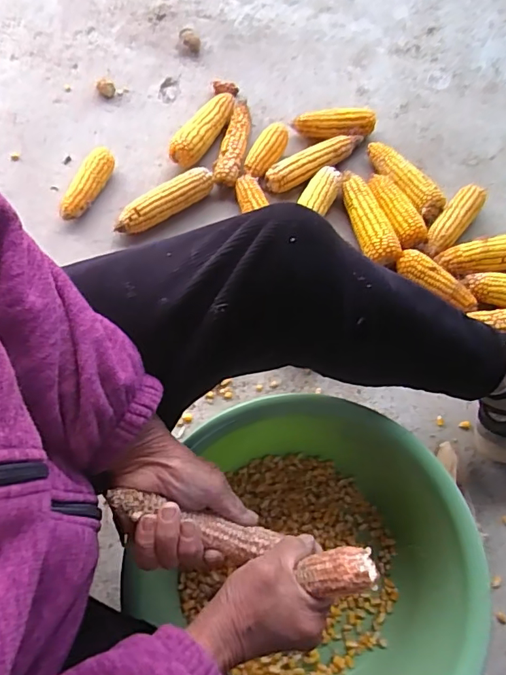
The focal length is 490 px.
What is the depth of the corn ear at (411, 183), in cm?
80.0
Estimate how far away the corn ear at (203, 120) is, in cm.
82.6
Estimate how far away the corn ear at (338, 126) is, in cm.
84.4
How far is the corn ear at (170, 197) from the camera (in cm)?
76.4
